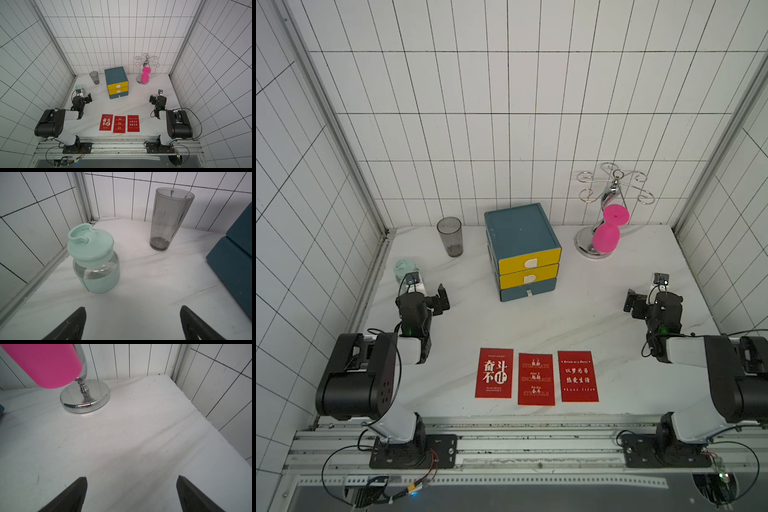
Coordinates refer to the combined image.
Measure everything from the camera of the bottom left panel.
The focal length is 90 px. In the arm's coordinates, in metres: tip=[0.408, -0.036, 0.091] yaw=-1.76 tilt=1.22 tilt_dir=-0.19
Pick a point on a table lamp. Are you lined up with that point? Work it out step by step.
Table lamp: pixel (84, 399)
Going straight down, the gripper lands at: (131, 496)
Error right in the picture ≈ -0.138 m
Error up in the picture ≈ 0.213 m
Picture right, in the arm's axes = (cos(yaw), sin(yaw)) = (cos(-1.76), sin(-1.76)) = (-0.188, -0.982)
Picture up, in the arm's axes = (-sin(yaw), cos(yaw)) = (0.982, -0.188)
Move = error right × picture right + error up × picture up = -0.138 × (-0.188, -0.982) + 0.213 × (0.982, -0.188) = (0.235, 0.095) m
New position = tip + move = (0.408, -0.036) + (0.235, 0.095) = (0.643, 0.059) m
Length of the move = √(0.235² + 0.095²) = 0.253 m
Lined up (within 0.02 m)? 0.253 ≥ 0.02, so no
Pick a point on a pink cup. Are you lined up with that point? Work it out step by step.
Pink cup: pixel (43, 362)
Going straight down, the gripper lands at: (131, 496)
Error right in the picture ≈ -0.121 m
Error up in the picture ≈ 0.118 m
Picture right, in the arm's axes = (cos(yaw), sin(yaw)) = (cos(-1.76), sin(-1.76)) = (-0.188, -0.982)
Picture up, in the arm's axes = (-sin(yaw), cos(yaw)) = (0.982, -0.188)
Move = error right × picture right + error up × picture up = -0.121 × (-0.188, -0.982) + 0.118 × (0.982, -0.188) = (0.139, 0.097) m
New position = tip + move = (0.408, -0.036) + (0.139, 0.097) = (0.547, 0.061) m
Length of the move = √(0.139² + 0.097²) = 0.169 m
Lined up (within 0.02 m)? 0.169 ≥ 0.02, so no
